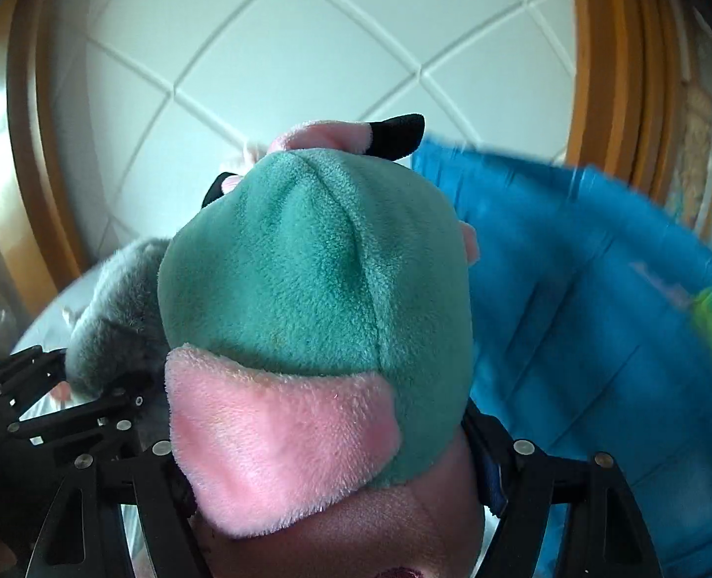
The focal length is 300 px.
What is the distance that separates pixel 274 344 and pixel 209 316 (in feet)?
0.066

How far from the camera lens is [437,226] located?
0.072 metres

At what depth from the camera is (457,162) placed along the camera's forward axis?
33.1cm

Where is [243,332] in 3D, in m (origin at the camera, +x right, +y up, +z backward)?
(-0.024, -0.009, -0.062)

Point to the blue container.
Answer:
(597,311)

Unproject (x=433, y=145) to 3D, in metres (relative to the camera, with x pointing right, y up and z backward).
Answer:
(0.115, 0.213, -0.403)

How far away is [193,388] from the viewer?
0.192 feet

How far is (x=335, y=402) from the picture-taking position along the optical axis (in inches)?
2.04

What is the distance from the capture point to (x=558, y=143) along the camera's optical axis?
0.640 m

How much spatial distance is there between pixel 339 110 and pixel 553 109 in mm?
577

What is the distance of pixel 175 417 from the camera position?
58 mm

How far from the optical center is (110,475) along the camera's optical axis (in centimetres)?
4.8

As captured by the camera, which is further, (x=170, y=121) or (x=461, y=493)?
(x=170, y=121)

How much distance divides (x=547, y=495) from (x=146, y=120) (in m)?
0.877

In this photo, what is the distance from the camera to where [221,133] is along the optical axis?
59.5cm

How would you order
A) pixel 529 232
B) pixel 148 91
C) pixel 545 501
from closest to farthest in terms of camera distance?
pixel 545 501 → pixel 529 232 → pixel 148 91
